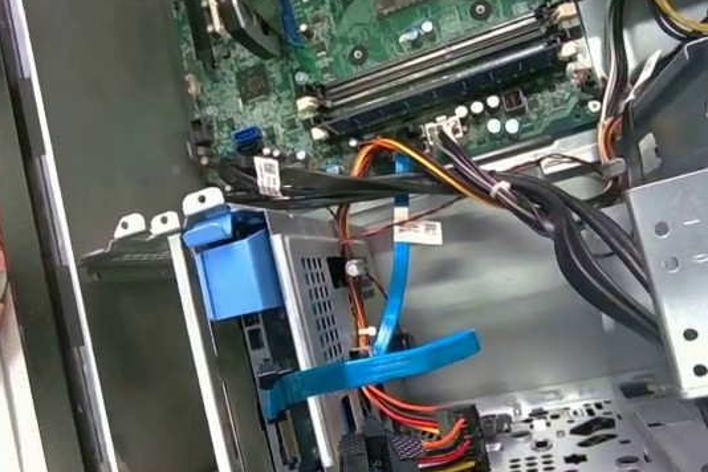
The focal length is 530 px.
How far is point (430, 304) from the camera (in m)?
0.334
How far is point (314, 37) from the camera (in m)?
0.334
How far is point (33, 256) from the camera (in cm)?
20.1
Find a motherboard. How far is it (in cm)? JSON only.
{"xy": [325, 41], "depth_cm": 33.3}
